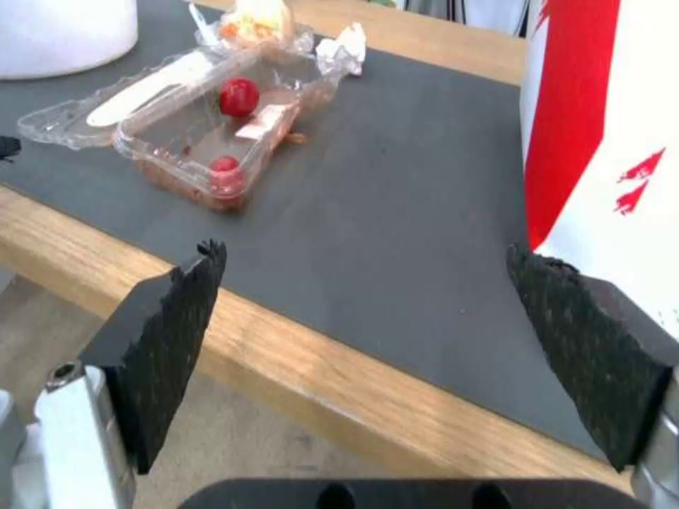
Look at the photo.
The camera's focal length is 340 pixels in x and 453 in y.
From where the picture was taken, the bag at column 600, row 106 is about 14.9 centimetres away.
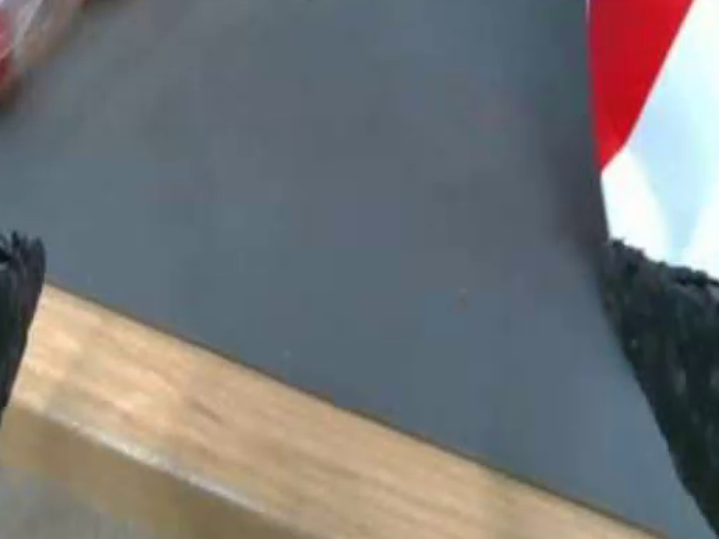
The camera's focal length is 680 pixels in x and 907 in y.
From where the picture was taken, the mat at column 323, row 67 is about 27.7 centimetres away.
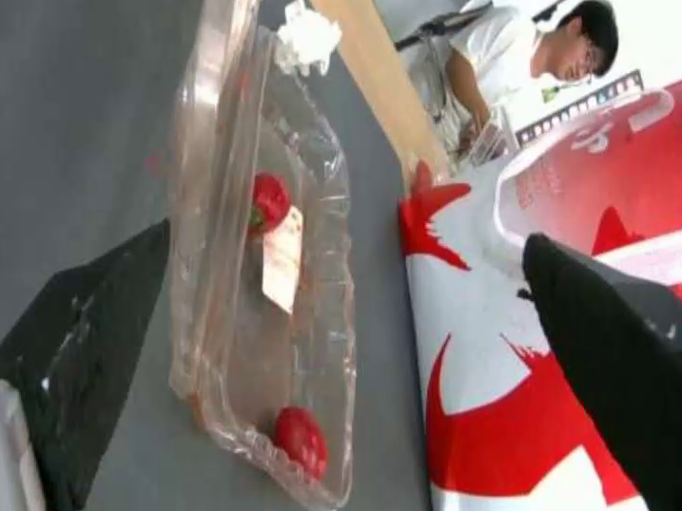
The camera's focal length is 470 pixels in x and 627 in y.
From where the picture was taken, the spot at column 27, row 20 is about 16.5 centimetres away.
